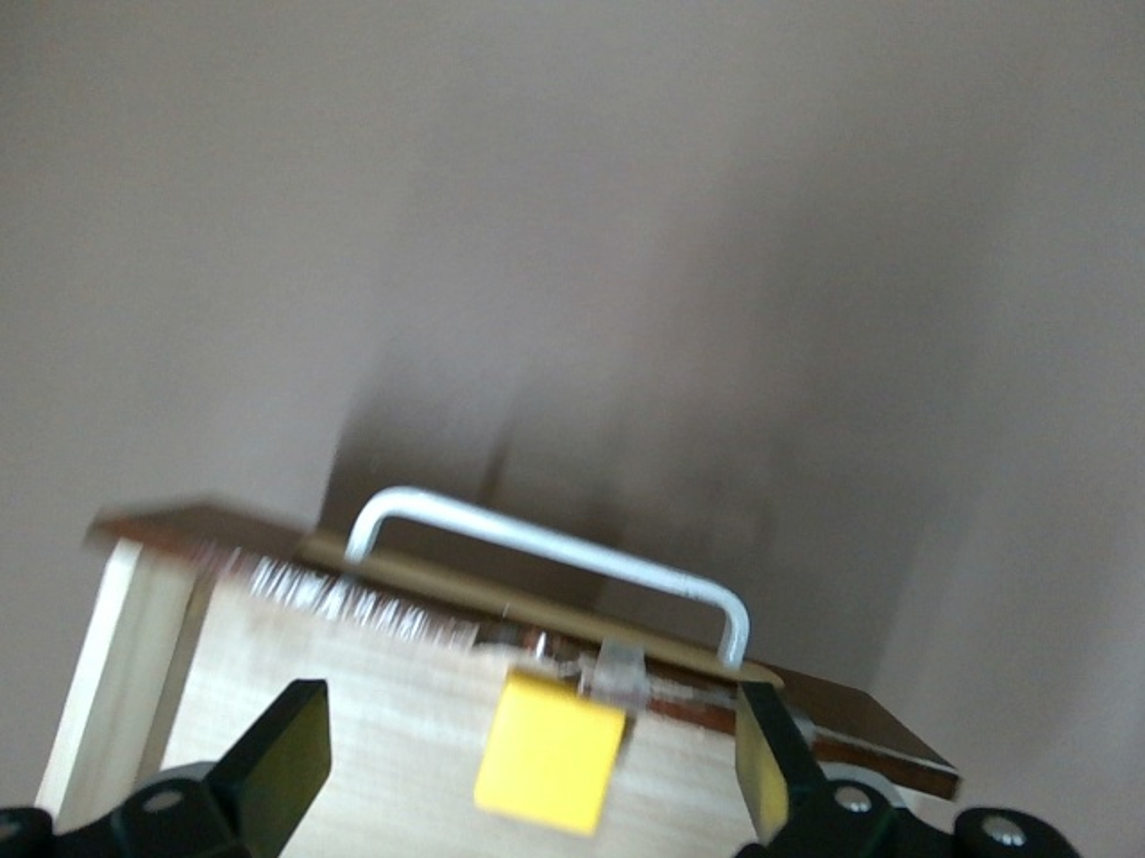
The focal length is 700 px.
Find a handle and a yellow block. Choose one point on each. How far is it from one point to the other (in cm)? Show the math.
Handle: at (399, 501), depth ≈ 30.1 cm
Yellow block: at (555, 740), depth ≈ 28.3 cm
Offset in the image plane ≈ 11.8 cm
Depth offset = 30.1 - 28.3 = 1.8 cm
Straight-line distance = sqrt(offset in the image plane^2 + depth offset^2) = sqrt(11.8^2 + 1.8^2) = 11.9 cm
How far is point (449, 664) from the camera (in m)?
0.311
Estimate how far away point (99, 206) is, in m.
0.412
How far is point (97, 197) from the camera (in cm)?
41.2
